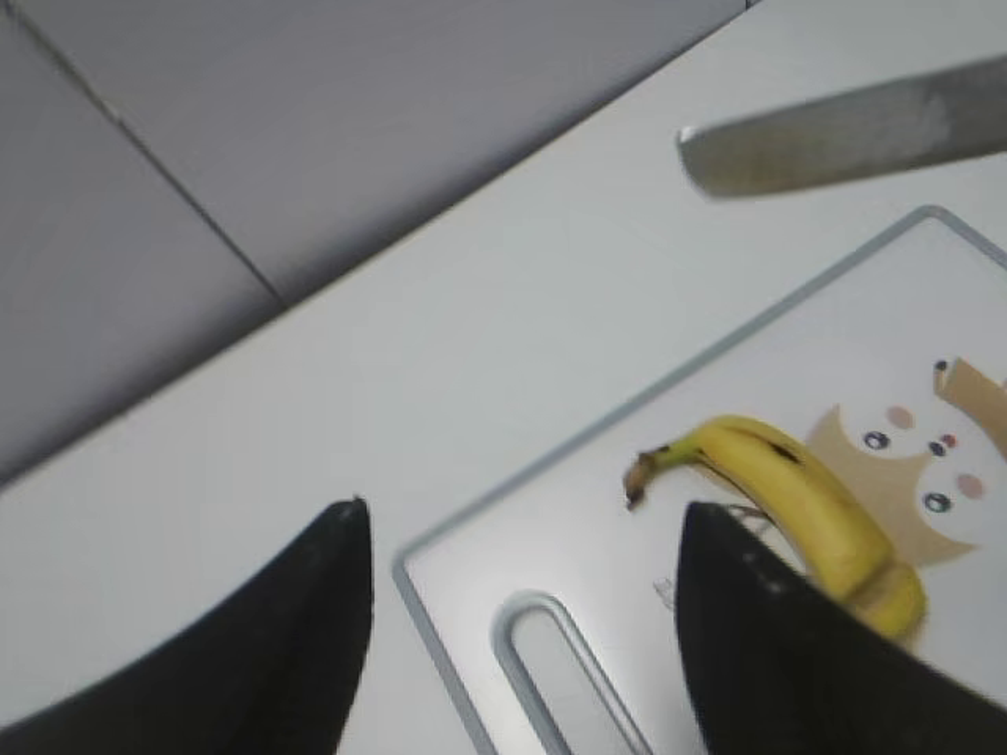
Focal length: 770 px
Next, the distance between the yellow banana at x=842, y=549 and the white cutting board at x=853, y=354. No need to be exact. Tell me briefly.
Roughly 5 inches in a straight line.
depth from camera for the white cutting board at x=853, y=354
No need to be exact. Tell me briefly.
Somewhere near 16 inches.
